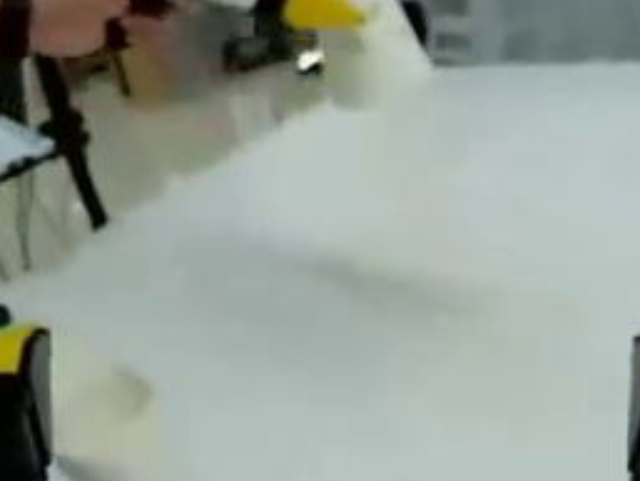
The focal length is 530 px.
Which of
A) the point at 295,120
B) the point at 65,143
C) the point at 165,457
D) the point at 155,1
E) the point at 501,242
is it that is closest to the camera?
the point at 165,457

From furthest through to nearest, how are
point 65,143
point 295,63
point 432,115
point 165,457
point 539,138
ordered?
point 295,63 > point 432,115 > point 65,143 > point 539,138 > point 165,457

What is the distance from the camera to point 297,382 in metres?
0.41

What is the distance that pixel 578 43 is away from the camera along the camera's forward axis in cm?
99.4

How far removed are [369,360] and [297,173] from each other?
434mm

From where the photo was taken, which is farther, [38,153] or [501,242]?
[38,153]

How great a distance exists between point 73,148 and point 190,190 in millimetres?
215

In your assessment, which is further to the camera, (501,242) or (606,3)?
(606,3)

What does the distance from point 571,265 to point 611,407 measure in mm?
173

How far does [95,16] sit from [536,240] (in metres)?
0.44

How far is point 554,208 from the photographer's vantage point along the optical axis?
53.9cm

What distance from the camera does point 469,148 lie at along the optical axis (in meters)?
0.74

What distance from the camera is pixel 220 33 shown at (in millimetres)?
5162

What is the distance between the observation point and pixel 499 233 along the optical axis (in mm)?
527

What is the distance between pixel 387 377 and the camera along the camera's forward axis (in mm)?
394

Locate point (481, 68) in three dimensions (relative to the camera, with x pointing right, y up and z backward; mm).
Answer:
(371, 380, -1117)

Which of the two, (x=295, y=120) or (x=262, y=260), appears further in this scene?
(x=295, y=120)

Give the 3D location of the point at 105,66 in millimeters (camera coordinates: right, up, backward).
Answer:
(-2441, 1853, -5385)

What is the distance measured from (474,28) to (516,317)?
93.5cm

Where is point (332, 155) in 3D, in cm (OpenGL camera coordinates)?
(2.0, 13.4, -83.2)

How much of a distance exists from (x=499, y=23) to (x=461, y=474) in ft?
3.52

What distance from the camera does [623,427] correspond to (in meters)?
0.29

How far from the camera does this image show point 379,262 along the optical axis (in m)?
0.54
